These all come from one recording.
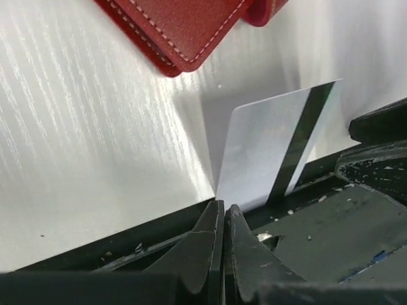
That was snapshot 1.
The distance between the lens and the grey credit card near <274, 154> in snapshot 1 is 7 in.
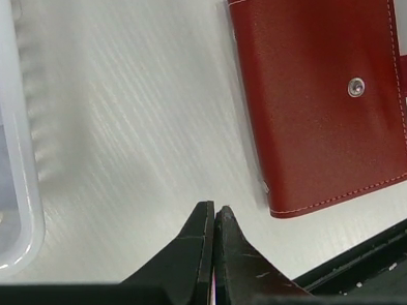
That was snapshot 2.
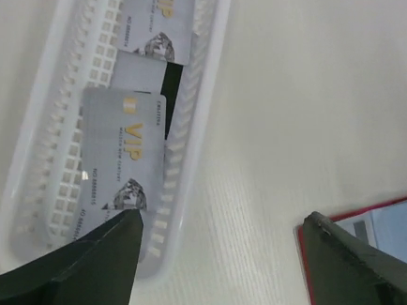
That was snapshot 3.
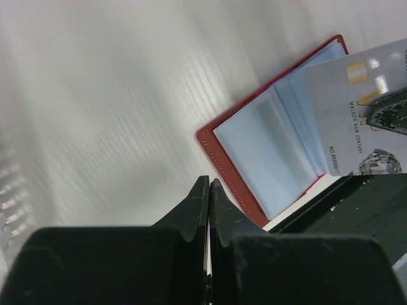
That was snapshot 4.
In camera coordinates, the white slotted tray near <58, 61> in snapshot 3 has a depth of 9 in.
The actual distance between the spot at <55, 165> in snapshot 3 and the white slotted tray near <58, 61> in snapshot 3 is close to 3 in.
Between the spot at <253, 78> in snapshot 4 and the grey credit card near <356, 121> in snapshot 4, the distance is 3 in.
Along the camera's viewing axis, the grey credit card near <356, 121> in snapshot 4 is 6 in out.
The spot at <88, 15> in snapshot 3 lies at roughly 11 in from the camera.
